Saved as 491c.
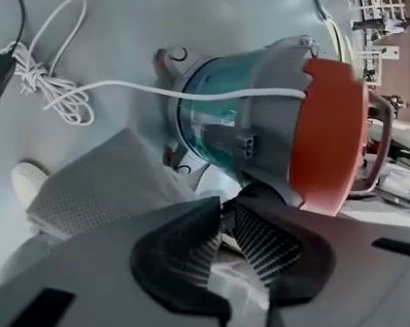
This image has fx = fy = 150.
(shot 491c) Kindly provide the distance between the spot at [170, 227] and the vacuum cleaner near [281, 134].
It comes to 13.3 centimeters.

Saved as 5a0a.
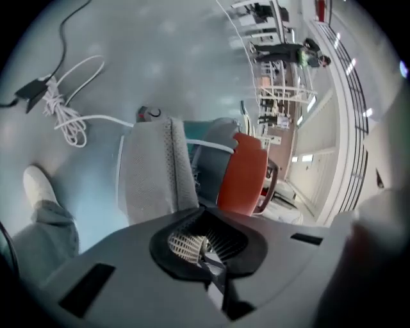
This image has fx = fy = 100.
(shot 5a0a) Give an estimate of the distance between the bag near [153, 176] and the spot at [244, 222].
About 11.5 centimeters apart.

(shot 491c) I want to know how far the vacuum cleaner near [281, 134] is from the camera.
I'd estimate 14.7 centimeters.

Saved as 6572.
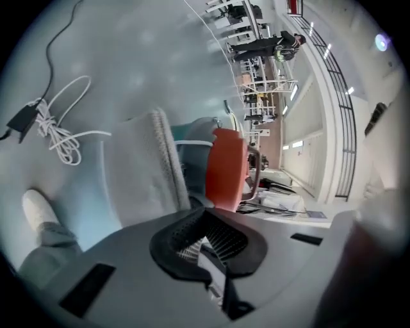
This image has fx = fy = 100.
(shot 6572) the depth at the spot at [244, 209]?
Estimated at 143.1 centimeters.

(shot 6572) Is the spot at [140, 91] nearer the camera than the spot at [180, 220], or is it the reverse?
The spot at [180, 220] is the nearer one.

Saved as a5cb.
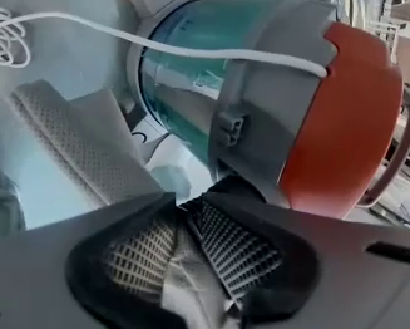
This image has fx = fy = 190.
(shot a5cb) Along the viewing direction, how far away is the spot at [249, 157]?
I'd say 17.1 centimeters.

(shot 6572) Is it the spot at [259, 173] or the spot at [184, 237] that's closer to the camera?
The spot at [184, 237], I think.

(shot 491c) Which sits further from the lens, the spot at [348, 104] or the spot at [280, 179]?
The spot at [280, 179], by depth.

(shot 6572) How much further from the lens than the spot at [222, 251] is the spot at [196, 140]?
About 10.4 centimeters.

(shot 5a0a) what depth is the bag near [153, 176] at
Approximately 11.9 centimeters.

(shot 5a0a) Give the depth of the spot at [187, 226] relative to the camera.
The depth is 7.7 centimeters.

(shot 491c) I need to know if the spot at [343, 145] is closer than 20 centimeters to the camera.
Yes

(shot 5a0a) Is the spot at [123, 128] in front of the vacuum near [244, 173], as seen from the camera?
No

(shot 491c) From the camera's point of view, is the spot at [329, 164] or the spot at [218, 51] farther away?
I think the spot at [218, 51].

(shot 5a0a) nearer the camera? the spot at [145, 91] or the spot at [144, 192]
The spot at [144, 192] is nearer.

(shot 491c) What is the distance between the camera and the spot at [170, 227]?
Somewhere near 7.3 centimeters.

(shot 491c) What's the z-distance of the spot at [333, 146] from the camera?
Maybe 11.2 centimeters.

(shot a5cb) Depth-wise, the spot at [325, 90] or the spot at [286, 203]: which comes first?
I'd say the spot at [325, 90].

